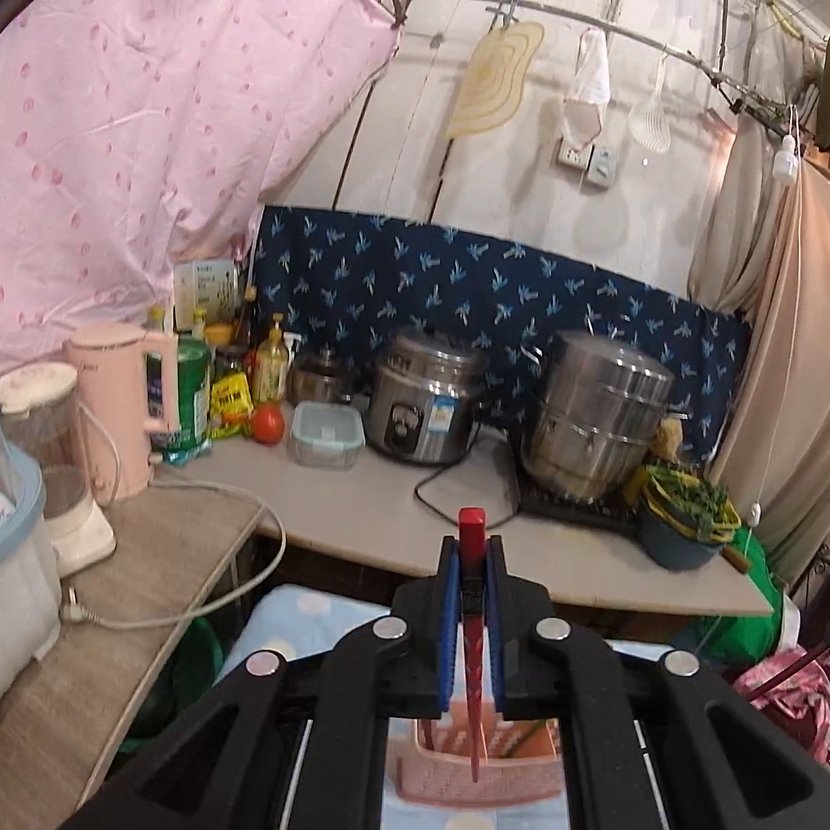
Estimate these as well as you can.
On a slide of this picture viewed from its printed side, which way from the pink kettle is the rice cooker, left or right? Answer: right
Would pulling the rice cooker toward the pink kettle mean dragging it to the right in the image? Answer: no
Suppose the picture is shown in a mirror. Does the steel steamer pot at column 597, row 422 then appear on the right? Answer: no
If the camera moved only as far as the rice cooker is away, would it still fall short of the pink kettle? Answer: no
